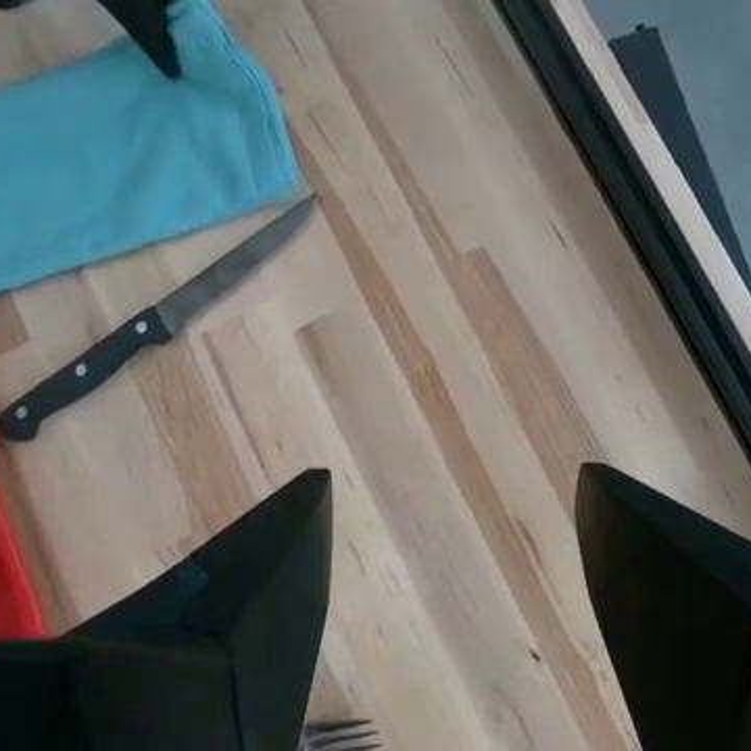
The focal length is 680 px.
Prompt: How far is the knife near (151, 330) from my fingertips?
Response: ~29.3 cm.

Prompt: How far is the teal cloth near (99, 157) from my fingertips?
Response: ~35.2 cm.

